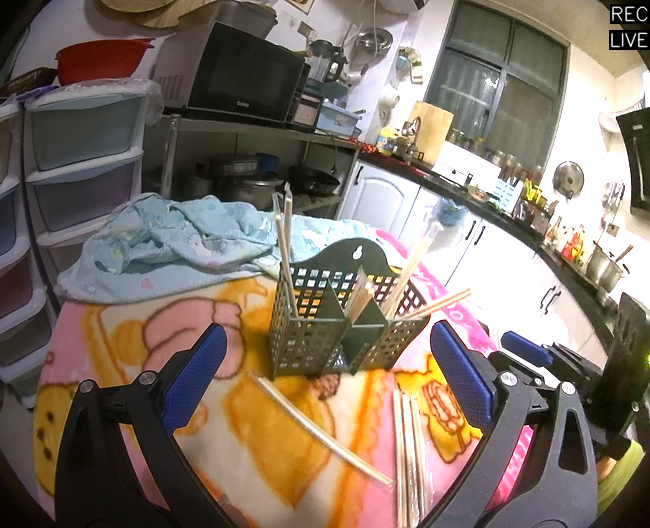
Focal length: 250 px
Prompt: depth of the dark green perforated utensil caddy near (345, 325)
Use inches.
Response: 9.5

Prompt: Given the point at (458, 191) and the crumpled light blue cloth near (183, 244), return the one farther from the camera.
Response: point at (458, 191)

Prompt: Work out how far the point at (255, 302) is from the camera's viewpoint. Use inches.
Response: 14.4

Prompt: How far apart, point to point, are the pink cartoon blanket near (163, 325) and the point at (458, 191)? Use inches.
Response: 63.5

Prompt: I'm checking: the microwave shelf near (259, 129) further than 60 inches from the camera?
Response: nope

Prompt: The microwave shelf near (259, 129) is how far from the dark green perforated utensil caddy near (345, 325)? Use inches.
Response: 27.5

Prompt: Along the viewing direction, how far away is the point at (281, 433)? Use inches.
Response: 8.3

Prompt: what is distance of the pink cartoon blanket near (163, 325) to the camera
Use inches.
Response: 10.6

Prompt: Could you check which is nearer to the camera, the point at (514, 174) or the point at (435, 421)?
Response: point at (435, 421)

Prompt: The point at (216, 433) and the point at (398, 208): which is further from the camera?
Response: point at (398, 208)

